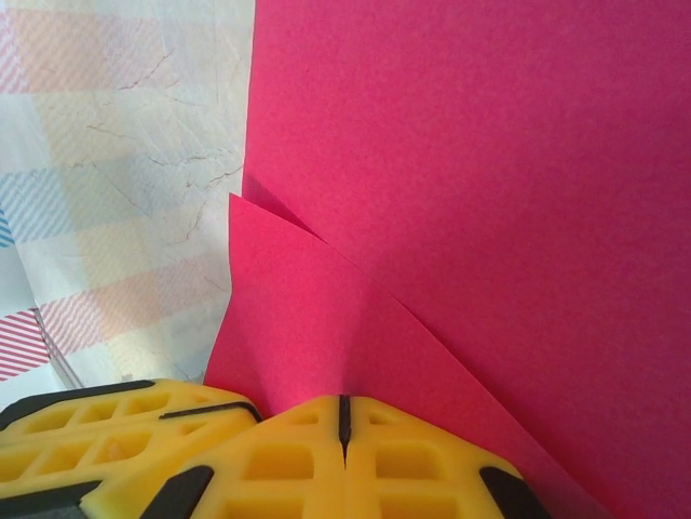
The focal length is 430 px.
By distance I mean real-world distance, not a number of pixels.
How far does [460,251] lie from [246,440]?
4.7cm

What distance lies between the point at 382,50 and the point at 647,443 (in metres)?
0.06

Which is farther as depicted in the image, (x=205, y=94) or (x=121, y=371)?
(x=121, y=371)

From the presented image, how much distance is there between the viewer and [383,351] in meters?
0.08

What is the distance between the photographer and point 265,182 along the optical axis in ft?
0.30

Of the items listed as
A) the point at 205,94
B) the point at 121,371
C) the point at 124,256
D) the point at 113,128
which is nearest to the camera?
the point at 205,94

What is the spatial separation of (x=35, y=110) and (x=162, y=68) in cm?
16.4

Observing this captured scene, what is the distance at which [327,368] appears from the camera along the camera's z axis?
92 mm

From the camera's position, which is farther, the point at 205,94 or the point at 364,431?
the point at 205,94

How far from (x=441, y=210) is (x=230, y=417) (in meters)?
0.07

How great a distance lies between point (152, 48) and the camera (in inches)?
4.36

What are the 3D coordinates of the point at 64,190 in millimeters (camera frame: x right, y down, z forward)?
(-151, -38, 229)

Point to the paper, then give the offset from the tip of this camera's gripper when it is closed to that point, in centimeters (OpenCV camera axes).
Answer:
[486, 195], offset (1.8, -4.4, -3.6)

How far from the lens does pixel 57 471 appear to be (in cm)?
9.3

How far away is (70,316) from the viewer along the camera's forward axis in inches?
13.53

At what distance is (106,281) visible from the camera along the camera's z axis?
0.730 feet

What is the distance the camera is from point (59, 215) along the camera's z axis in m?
0.26

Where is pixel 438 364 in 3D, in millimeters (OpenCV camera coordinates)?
(17, 18, 72)
